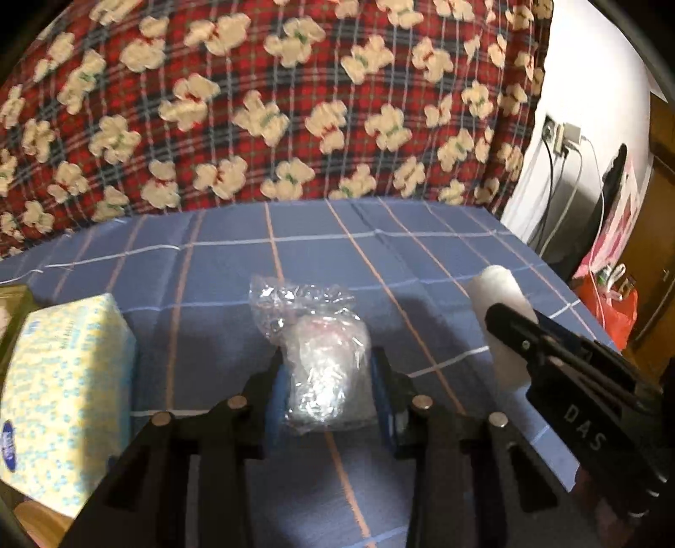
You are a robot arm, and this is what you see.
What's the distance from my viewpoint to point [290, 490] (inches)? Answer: 4
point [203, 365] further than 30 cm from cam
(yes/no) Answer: no
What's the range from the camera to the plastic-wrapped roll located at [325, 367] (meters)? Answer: 0.11
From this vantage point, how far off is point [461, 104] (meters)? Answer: 0.31
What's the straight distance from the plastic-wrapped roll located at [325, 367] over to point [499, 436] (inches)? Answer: 3
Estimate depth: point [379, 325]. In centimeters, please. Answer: 20
